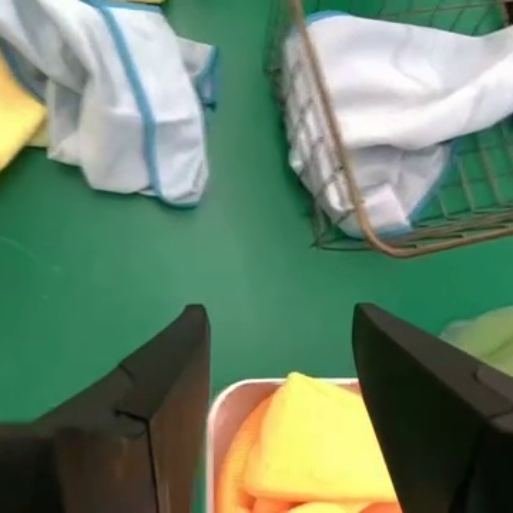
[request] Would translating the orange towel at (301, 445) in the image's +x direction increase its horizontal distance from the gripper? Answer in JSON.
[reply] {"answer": true}
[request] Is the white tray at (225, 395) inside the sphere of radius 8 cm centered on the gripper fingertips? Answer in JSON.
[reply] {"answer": false}
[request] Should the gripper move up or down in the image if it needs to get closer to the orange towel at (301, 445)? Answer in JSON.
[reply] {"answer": "down"}
